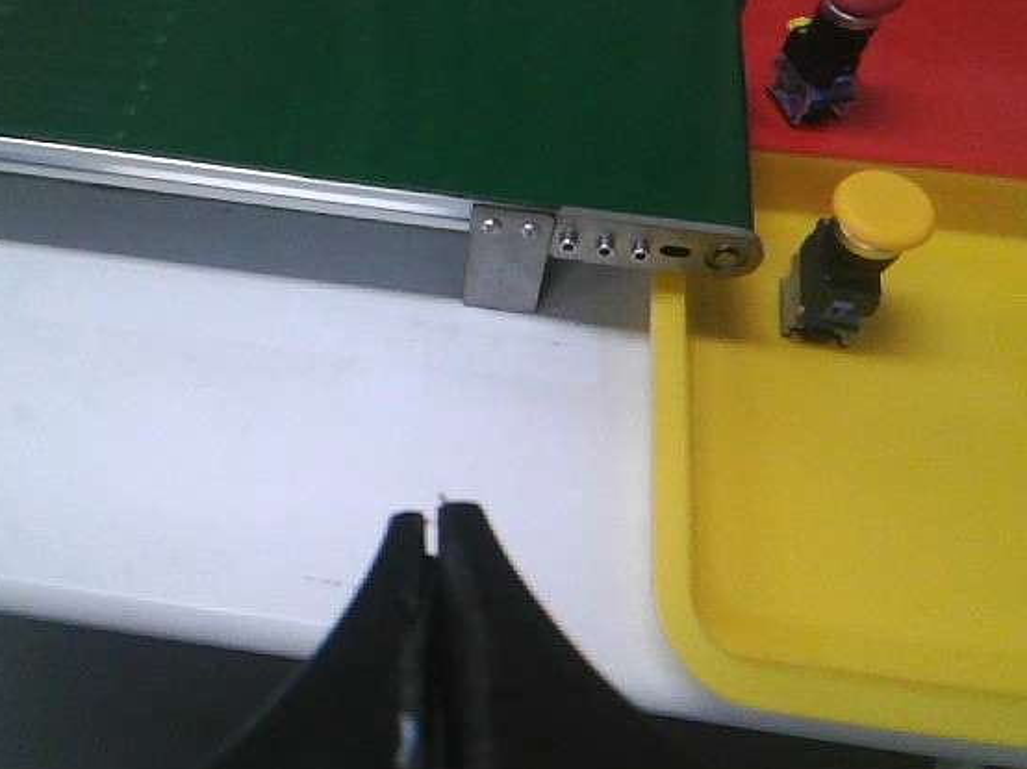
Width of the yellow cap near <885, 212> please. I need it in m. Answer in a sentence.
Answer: That'd be about 0.037 m.
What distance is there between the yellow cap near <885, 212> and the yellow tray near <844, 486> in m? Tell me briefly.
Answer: About 0.108 m apart.
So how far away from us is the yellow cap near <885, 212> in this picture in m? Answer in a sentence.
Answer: That's 0.346 m.
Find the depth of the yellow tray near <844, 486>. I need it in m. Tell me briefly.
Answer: Approximately 0.366 m.
